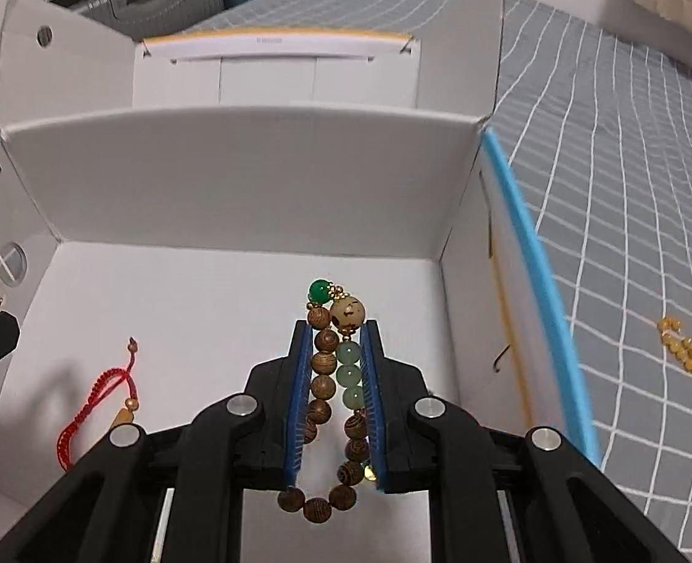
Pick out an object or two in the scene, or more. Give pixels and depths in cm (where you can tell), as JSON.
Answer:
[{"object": "wooden bead bracelet", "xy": [327, 394]}, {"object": "bed", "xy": [639, 184], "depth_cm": 37.7}]

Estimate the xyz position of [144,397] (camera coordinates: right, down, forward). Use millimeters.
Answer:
(-123, 75, 204)

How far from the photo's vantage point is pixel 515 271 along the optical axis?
14.8cm

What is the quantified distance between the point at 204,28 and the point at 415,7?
487mm

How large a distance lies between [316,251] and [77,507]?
235 mm

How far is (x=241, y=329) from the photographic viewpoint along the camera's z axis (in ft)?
0.779

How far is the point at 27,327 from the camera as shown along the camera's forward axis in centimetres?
21.8

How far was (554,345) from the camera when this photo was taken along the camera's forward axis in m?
0.117

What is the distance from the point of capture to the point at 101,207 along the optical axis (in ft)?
0.768

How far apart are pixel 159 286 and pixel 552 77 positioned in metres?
0.712

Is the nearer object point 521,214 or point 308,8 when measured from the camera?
point 521,214

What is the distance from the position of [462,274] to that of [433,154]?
0.239 feet

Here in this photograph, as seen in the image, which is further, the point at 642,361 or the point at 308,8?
the point at 308,8

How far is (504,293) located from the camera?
160 mm

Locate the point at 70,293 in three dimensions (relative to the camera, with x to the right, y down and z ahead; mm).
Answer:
(-213, 16, 239)

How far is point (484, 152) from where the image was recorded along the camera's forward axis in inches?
7.06

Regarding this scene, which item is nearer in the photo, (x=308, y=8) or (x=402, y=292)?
(x=402, y=292)

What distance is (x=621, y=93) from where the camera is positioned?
0.558 m
